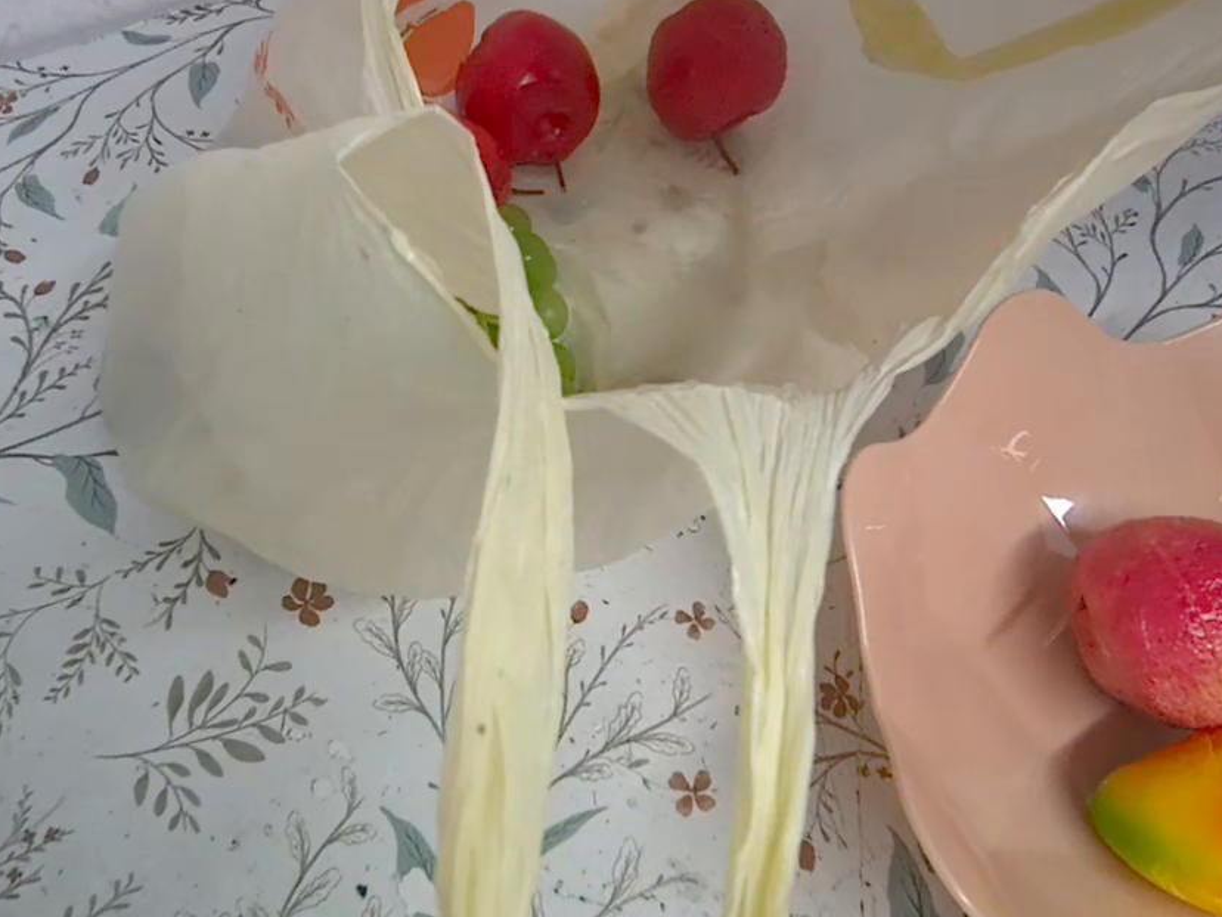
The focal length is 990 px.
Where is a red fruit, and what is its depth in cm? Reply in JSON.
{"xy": [532, 93], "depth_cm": 38.4}
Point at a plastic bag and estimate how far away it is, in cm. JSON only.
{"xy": [717, 260], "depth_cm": 39.2}
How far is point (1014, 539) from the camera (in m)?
0.33
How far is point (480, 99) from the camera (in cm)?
38.9
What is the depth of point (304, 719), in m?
0.31
